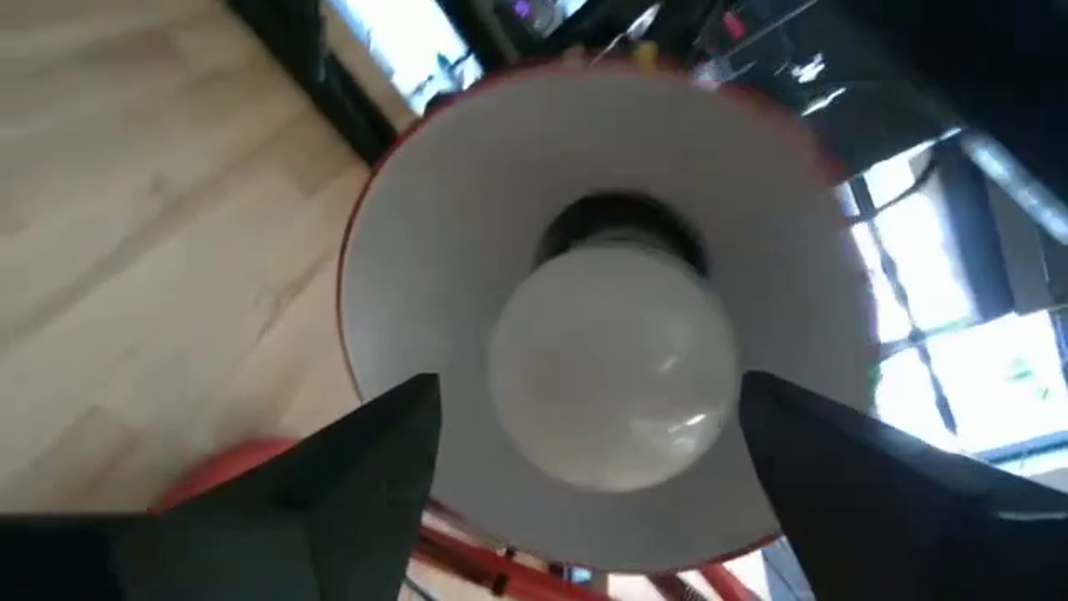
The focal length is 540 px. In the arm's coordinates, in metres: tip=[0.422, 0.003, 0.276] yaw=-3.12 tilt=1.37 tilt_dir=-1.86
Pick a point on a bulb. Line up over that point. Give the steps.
Bulb: pixel (616, 379)
Spot straight below the gripper: (531, 420)
Offset right in the picture ~ 0.005 m
Offset up in the picture ~ 0.006 m
Picture right, in the arm's axes = (cos(yaw), sin(yaw)) = (cos(-3.12), sin(-3.12)) = (-1.000, -0.022)
Picture up, in the arm's axes = (-sin(yaw), cos(yaw)) = (0.022, -1.000)
Move = offset right * picture right + offset up * picture up = 0.005 * (-1.000, -0.022) + 0.006 * (0.022, -1.000) = (-0.005, -0.006) m
Goal = tip + move = (0.422, 0.003) + (-0.005, -0.006) = (0.417, -0.003) m
Distance to move = sqrt((-0.005)**2 + (-0.006)**2) = 0.008 m
Lined up already (within 0.02 m)? 0.008 < 0.02, so yes
